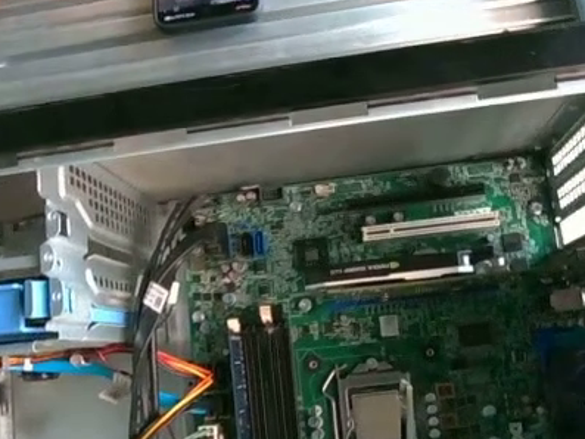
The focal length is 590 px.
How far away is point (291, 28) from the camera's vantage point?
32.0 cm

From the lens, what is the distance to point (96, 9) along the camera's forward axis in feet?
1.091

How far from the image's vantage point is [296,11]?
32.3 centimetres

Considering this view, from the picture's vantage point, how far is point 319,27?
31.9 centimetres

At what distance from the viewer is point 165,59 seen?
320mm
